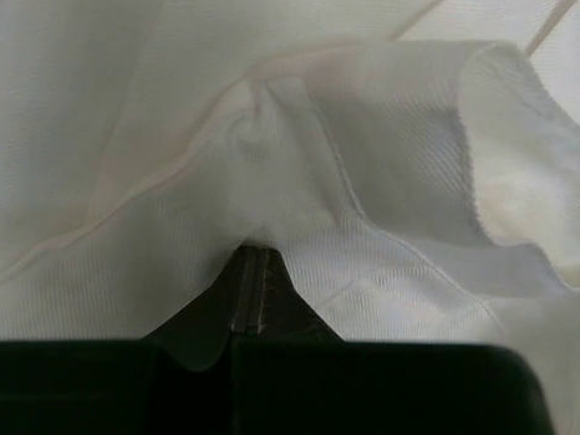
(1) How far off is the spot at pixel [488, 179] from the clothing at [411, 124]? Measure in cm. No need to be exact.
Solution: 4 centimetres
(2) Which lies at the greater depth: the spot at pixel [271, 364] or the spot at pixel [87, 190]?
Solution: the spot at pixel [87, 190]
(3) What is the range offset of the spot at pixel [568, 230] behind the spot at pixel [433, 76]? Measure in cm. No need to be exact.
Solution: 4 centimetres
